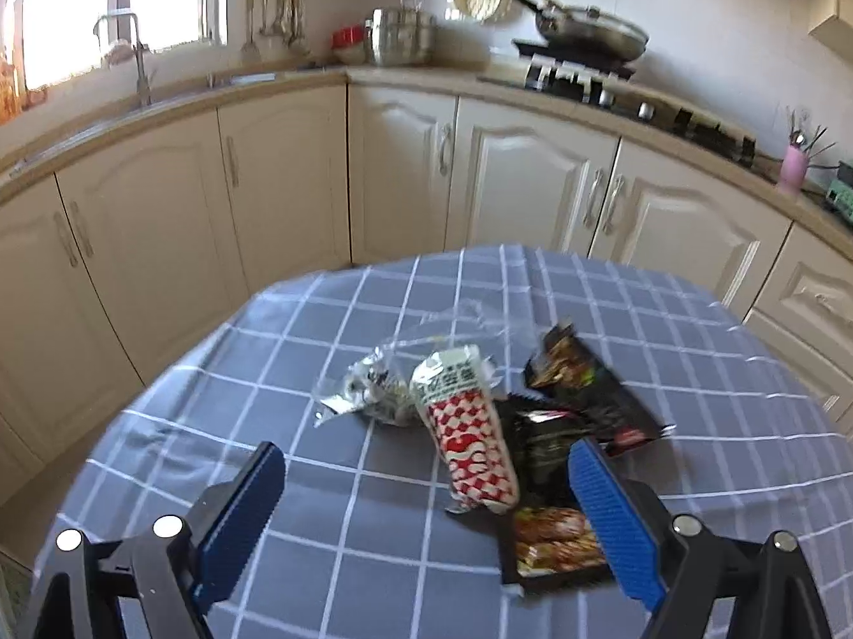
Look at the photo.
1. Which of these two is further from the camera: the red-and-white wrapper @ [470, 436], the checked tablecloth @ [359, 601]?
The red-and-white wrapper.
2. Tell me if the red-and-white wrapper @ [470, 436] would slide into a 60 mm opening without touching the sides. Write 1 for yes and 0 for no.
1
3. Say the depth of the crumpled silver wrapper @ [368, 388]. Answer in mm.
176 mm.
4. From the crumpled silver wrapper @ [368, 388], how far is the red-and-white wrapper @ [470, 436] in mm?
51 mm.
